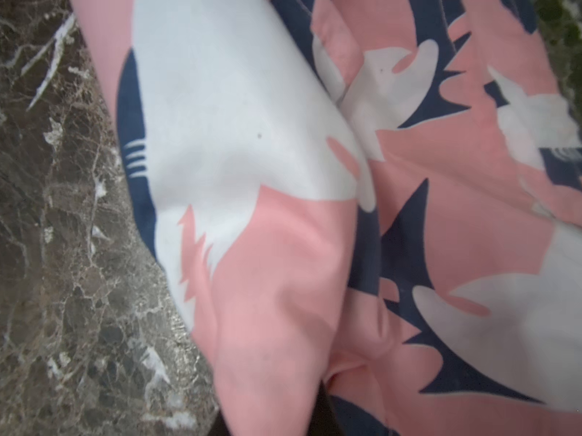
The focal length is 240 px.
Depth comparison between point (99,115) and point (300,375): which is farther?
point (99,115)
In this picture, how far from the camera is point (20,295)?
about 12.4 cm
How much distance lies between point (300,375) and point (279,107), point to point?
about 6.6 cm
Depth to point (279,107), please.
about 6.5 cm
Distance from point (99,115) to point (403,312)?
about 19.7 cm
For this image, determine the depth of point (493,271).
about 12.8 cm
